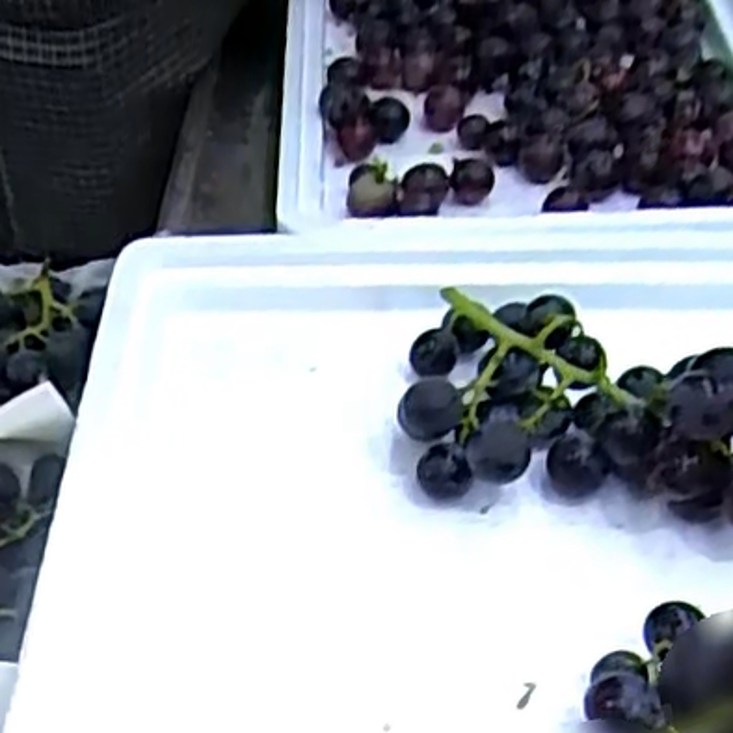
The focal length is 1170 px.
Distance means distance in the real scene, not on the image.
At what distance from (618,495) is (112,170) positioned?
469 mm

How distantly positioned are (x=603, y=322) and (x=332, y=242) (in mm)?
146

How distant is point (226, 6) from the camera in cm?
83.1

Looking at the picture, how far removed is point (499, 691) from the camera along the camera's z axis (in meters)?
0.457

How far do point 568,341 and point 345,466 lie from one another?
11.8cm

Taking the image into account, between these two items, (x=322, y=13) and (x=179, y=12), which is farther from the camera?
(x=322, y=13)

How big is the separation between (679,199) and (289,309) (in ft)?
0.716

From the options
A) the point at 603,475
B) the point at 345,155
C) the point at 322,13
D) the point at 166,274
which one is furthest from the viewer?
the point at 322,13

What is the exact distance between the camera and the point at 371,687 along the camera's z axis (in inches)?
18.09

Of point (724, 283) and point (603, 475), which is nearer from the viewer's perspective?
point (603, 475)

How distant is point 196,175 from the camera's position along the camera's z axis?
0.776 m

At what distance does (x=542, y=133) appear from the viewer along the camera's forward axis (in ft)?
2.393

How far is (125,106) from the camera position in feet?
2.665

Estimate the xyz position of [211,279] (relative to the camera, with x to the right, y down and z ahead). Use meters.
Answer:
(-0.082, -0.045, 0.622)

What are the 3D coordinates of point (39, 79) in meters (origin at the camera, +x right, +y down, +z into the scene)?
(-0.218, -0.190, 0.787)

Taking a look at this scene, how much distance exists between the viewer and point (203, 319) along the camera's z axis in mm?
616

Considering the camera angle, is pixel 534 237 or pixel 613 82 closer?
pixel 534 237

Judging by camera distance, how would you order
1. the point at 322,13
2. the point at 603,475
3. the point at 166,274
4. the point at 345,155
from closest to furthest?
the point at 603,475
the point at 166,274
the point at 345,155
the point at 322,13

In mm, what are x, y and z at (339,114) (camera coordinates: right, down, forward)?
(-18, -151, 737)

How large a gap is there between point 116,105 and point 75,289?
0.429 feet

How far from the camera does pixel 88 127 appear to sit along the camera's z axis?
32.27 inches

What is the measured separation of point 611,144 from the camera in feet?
2.379

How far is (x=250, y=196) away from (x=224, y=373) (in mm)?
189
